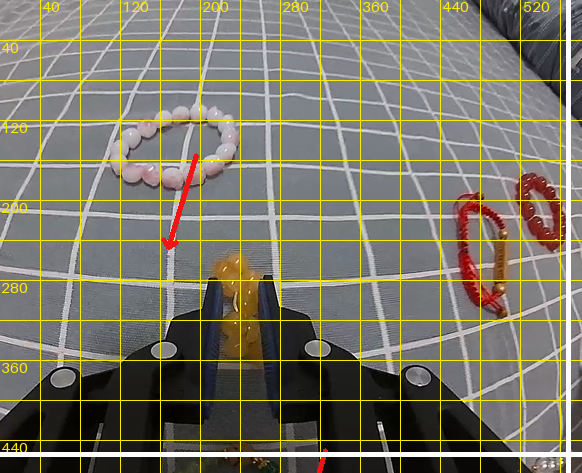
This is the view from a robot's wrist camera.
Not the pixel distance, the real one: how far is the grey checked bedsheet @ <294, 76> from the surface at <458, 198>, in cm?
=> Around 16.0 centimeters.
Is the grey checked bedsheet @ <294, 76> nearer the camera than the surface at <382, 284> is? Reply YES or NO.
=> NO.
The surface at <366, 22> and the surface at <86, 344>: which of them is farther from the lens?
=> The surface at <366, 22>.
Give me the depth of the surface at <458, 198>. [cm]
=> Around 20.7 centimeters.
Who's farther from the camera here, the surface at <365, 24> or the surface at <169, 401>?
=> The surface at <365, 24>.
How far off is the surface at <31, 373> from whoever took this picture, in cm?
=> Around 10.3 centimeters.
